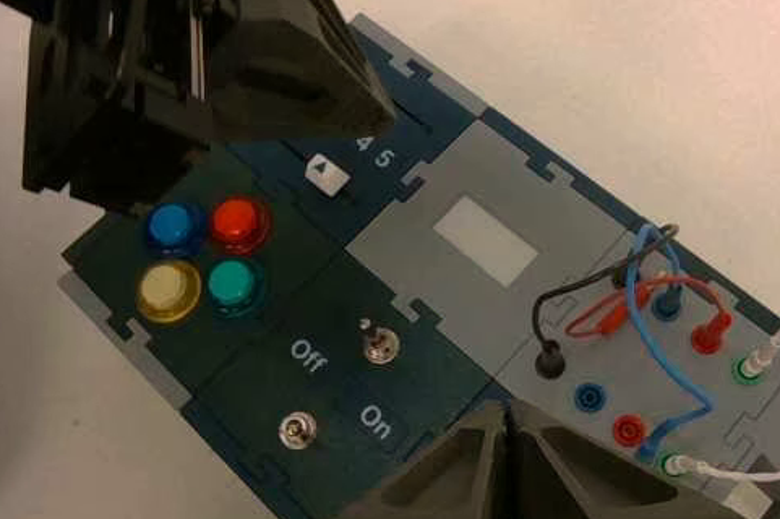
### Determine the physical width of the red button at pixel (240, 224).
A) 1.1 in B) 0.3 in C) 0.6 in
A

